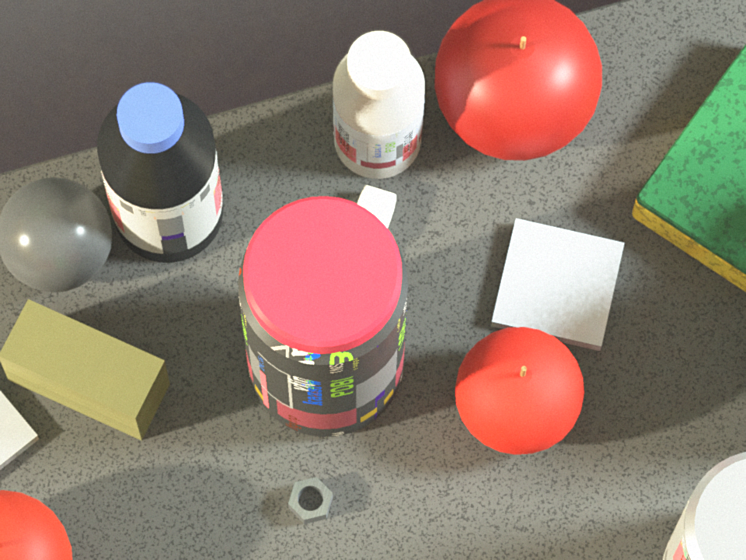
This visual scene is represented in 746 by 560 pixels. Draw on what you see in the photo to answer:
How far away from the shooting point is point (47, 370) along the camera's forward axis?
4.448 feet

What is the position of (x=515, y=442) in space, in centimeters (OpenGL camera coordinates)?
(6.8, -7.8, -134.8)

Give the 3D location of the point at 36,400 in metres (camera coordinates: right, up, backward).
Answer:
(-0.167, -0.059, -1.395)

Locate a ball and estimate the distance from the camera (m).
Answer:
(54, 235), 1.363 m

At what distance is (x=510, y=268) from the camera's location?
1409 millimetres

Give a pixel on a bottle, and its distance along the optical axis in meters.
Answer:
[378,106], 1.353 meters

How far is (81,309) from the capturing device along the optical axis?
140.9cm

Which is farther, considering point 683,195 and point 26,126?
point 26,126

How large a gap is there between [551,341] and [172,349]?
0.192m

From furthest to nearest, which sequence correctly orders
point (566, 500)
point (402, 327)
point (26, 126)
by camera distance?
point (26, 126) > point (566, 500) > point (402, 327)

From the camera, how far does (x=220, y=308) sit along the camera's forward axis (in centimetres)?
141.0

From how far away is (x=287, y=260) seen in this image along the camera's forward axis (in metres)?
1.257

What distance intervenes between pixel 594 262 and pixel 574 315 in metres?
0.030

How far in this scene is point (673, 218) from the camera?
1396 mm

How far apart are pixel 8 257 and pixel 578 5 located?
0.860m

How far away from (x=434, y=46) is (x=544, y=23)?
0.759m

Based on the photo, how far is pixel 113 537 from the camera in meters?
1.374

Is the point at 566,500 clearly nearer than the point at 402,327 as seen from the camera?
No

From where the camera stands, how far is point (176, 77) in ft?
6.697
